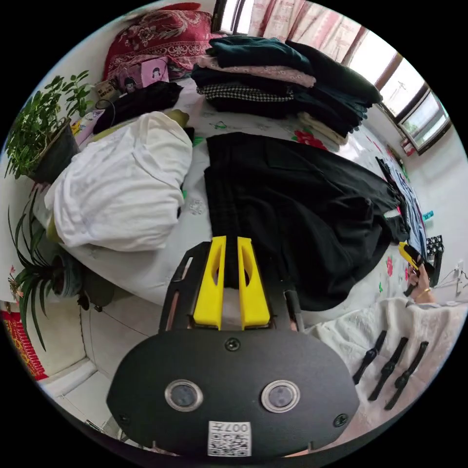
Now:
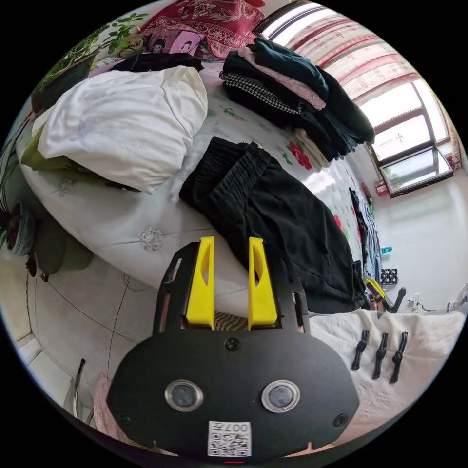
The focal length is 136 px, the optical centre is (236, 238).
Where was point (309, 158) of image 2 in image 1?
[322, 140]
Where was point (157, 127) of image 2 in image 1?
[141, 198]
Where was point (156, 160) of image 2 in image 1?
[152, 227]
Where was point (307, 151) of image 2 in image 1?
[318, 133]
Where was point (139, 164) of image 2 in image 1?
[140, 235]
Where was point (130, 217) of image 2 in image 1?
[154, 266]
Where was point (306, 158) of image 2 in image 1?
[319, 142]
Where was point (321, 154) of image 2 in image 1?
[334, 132]
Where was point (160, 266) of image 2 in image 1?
hidden
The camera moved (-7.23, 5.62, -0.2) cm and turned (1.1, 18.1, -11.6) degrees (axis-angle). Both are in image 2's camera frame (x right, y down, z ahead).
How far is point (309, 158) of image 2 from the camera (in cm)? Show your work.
Match in image 1: (322, 140)
Lens distortion: too large to triangulate
Estimated depth ~ 62.3 cm
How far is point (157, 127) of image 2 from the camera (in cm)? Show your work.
Match in image 1: (141, 198)
Lens distortion: too large to triangulate
Estimated depth ~ 12.8 cm
